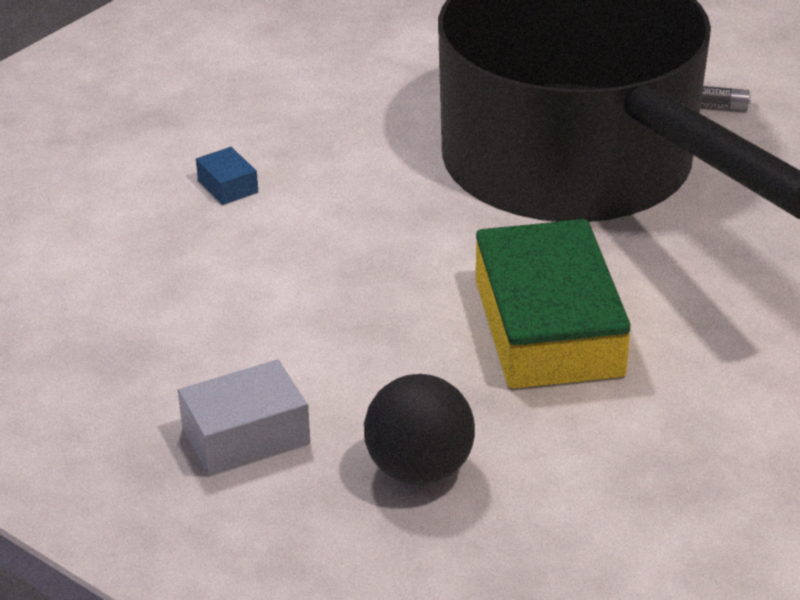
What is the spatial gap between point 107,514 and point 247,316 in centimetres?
17.2

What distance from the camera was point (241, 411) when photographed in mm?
883

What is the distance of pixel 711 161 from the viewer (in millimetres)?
936

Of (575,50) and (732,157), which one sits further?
(575,50)

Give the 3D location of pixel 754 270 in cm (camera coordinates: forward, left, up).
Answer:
(102.1, -21.1, 1.8)

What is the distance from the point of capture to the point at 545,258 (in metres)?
0.970

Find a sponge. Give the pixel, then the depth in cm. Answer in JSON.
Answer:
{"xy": [551, 304], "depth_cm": 93.6}

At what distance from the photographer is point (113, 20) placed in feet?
4.192

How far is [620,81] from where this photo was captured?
1173mm

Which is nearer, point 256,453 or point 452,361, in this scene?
point 256,453

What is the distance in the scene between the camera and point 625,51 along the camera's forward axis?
115.9 cm

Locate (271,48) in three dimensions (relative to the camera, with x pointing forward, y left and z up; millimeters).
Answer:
(1241, 93, 182)

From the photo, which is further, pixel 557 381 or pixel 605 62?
pixel 605 62

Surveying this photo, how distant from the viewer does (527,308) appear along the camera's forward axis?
0.933 meters

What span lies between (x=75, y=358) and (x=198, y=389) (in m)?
0.102

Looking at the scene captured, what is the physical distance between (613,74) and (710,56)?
0.093 metres

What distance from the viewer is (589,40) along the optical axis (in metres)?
1.165

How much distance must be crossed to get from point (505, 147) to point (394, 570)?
0.315 m
